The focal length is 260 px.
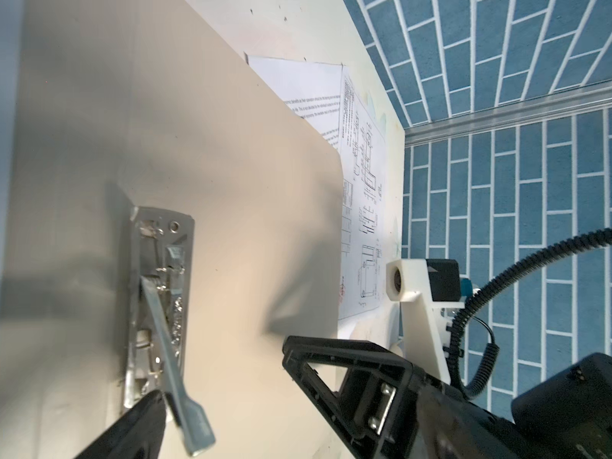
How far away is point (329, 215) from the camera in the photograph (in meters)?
0.290

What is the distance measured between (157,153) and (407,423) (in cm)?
19.1

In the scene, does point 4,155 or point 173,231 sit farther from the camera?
point 173,231

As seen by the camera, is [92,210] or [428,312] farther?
[428,312]

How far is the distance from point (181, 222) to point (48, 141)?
57 millimetres

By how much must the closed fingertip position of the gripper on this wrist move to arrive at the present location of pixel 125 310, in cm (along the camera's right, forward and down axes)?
(-7.5, 1.8, -2.4)

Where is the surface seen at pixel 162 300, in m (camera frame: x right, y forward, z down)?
(-0.071, 0.121, 0.033)

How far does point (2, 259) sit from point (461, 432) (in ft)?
0.491

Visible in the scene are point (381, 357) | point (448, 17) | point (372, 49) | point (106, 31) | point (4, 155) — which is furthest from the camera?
point (372, 49)

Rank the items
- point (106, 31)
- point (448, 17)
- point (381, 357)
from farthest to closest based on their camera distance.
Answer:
point (448, 17), point (381, 357), point (106, 31)

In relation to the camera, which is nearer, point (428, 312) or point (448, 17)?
point (428, 312)

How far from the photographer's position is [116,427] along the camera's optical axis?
0.067 meters

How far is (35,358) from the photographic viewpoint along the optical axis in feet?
0.272

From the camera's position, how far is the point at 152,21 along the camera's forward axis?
0.126 meters

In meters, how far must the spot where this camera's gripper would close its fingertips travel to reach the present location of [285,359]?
0.089

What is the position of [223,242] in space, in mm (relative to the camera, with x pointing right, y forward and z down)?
(-53, 159, 8)

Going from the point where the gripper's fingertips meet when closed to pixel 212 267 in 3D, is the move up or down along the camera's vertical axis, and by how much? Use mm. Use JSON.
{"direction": "up", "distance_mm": 35}

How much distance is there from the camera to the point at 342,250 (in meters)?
0.326

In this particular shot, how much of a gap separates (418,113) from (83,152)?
2.173ft

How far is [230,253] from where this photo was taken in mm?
164

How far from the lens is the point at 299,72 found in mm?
246

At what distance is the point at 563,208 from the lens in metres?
0.539

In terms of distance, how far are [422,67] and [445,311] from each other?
45.7 centimetres

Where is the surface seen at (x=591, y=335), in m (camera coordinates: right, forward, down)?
(0.523, 0.492, 0.183)

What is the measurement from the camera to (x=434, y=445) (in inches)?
3.23

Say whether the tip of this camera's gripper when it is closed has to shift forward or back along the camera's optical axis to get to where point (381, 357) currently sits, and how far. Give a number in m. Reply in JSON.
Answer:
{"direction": "forward", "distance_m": 0.066}

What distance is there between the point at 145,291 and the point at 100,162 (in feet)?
0.179
